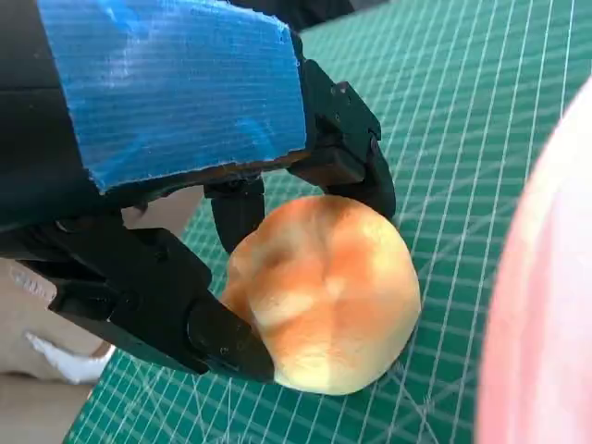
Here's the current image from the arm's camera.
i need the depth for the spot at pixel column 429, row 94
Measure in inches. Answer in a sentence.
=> The spot at pixel column 429, row 94 is at a depth of 8.1 inches.
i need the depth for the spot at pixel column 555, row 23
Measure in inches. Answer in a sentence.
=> The spot at pixel column 555, row 23 is at a depth of 7.3 inches.
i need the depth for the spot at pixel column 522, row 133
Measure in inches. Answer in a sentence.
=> The spot at pixel column 522, row 133 is at a depth of 6.3 inches.
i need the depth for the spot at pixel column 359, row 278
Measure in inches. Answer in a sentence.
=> The spot at pixel column 359, row 278 is at a depth of 4.2 inches.
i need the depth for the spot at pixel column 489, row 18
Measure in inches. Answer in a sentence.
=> The spot at pixel column 489, row 18 is at a depth of 8.5 inches.
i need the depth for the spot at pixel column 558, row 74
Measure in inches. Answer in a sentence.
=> The spot at pixel column 558, row 74 is at a depth of 6.6 inches.
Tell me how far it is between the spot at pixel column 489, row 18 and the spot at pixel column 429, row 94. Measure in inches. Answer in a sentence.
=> The spot at pixel column 489, row 18 and the spot at pixel column 429, row 94 are 2.6 inches apart.
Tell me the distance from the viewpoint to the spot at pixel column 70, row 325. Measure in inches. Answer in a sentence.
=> In camera coordinates, the spot at pixel column 70, row 325 has a depth of 21.1 inches.
